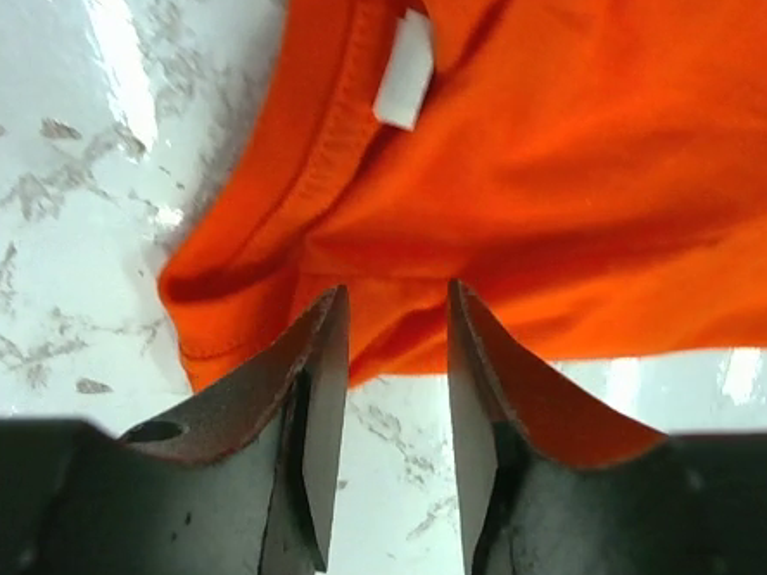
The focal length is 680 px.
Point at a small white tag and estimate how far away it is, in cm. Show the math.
Pixel: (401, 92)
Edge pixels: (392, 126), (424, 16)
Size in pixels = √((424 − 392)² + (126 − 16)²) = 115 px
True size ≈ 2.6 cm
Depth = focal length × true size ÷ size in pixels = 680 × 2.6 ÷ 115 = 15.4 cm
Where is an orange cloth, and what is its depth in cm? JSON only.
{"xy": [674, 147], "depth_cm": 20.0}
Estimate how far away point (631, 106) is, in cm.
18.7
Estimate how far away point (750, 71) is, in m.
0.189
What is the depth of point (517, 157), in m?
0.189
